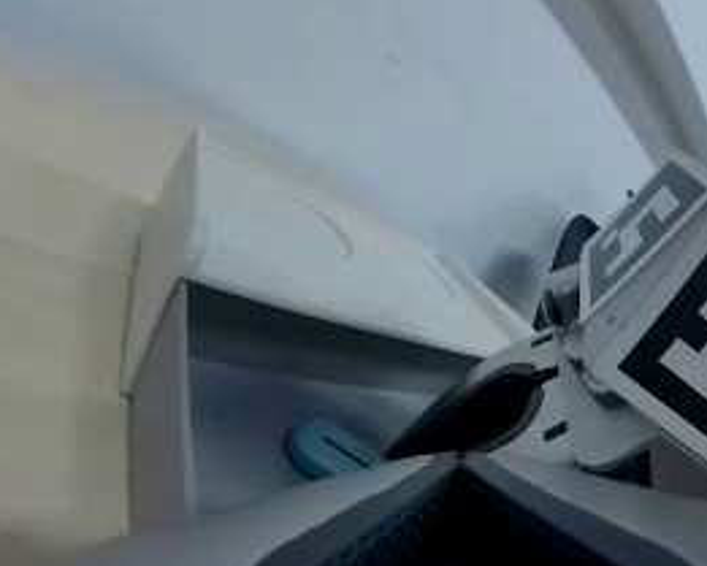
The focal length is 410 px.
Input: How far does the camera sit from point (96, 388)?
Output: Maybe 18.0 centimeters.
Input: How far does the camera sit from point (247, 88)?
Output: Maybe 68.7 centimeters.
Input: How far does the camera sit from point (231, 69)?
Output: Maybe 66.3 centimeters.
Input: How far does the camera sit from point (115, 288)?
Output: Maybe 23.7 centimeters.
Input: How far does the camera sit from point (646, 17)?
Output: Maybe 64.6 centimeters.
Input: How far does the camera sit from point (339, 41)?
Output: Maybe 67.5 centimeters.
